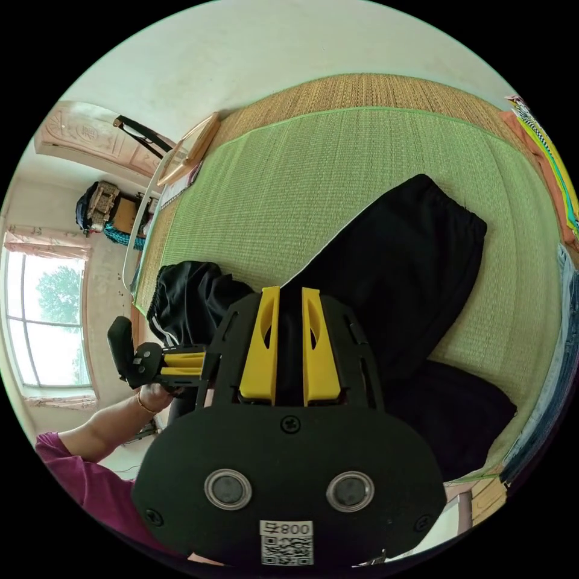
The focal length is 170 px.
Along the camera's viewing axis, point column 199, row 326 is 14 inches out.
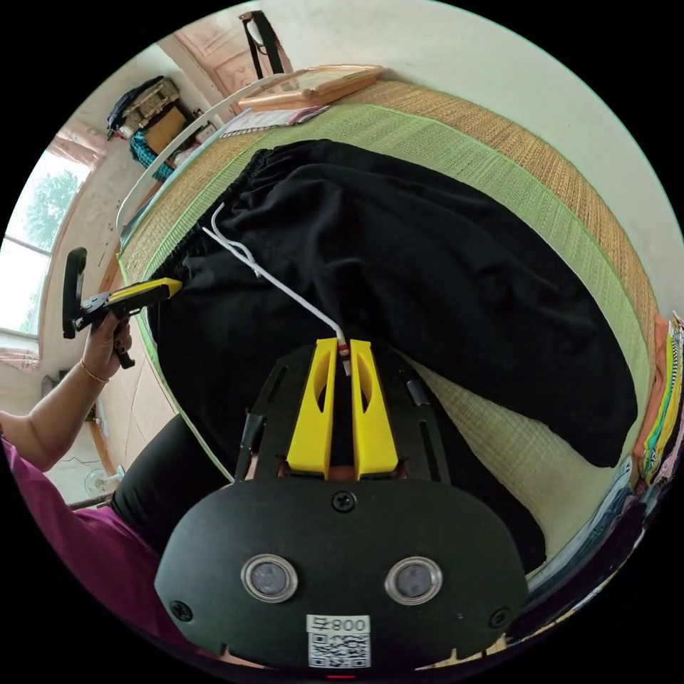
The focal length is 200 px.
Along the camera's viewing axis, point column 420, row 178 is 8 inches out.
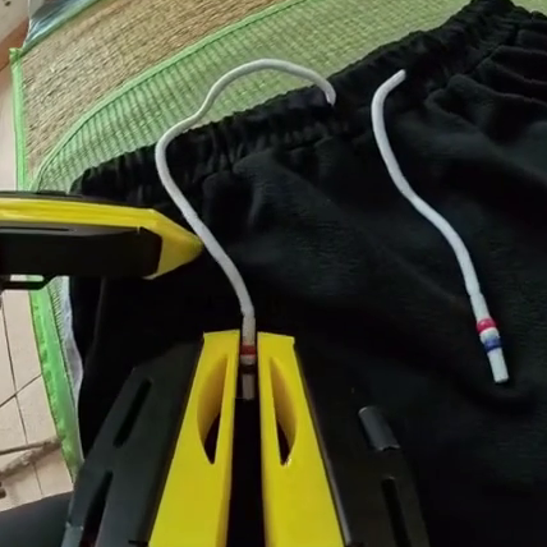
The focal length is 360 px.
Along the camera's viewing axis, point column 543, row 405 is 5 inches out.
